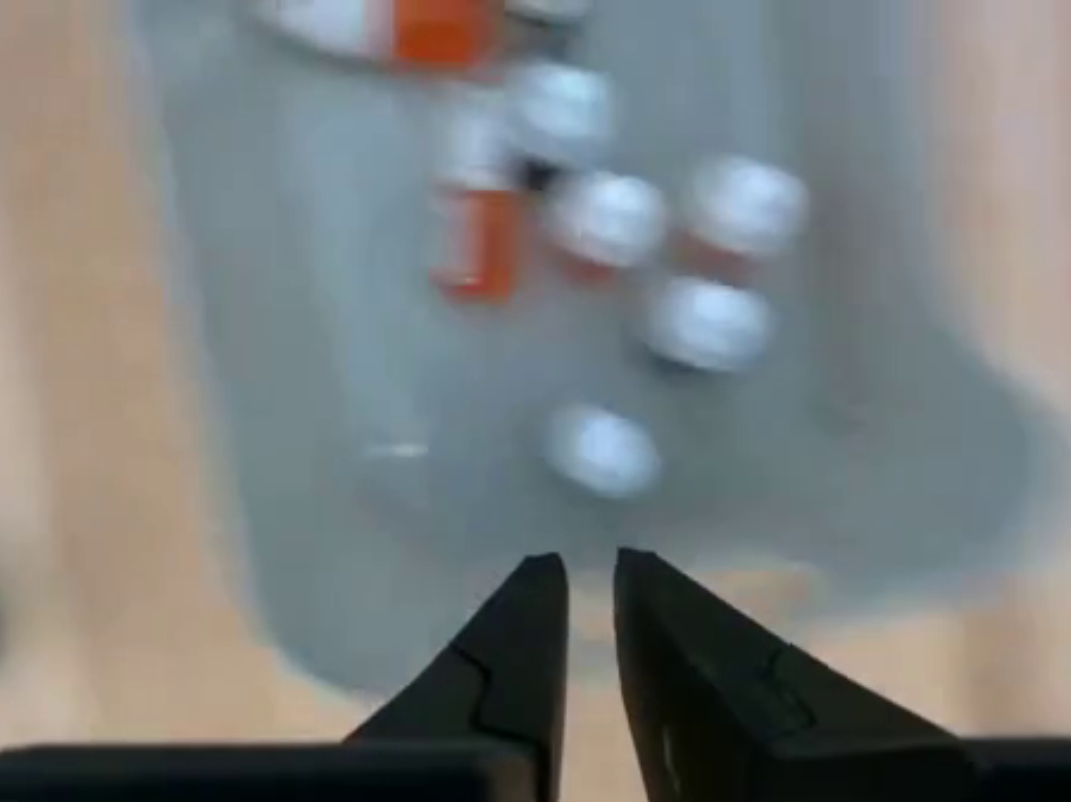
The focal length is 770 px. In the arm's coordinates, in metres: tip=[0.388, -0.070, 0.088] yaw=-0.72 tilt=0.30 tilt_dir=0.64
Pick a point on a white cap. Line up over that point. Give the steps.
White cap: pixel (750, 201)
Where the gripper would land: (528, 488)
Error right in the image ≈ 0.055 m
Error up in the image ≈ 0.074 m
Image right, in the arm's axes = (cos(yaw), sin(yaw)) = (cos(-0.72), sin(-0.72)) = (0.752, -0.659)
Image up, in the arm's axes = (-sin(yaw), cos(yaw)) = (0.659, 0.752)
Move = error right × image right + error up × image up = 0.055 × (0.752, -0.659) + 0.074 × (0.659, 0.752) = (0.090, 0.019) m
New position = tip + move = (0.388, -0.070) + (0.090, 0.019) = (0.478, -0.051) m
Distance to move = √(0.090² + 0.019²) = 0.092 m
Lined up already (within 0.02 m)? 0.092 ≥ 0.02, so no
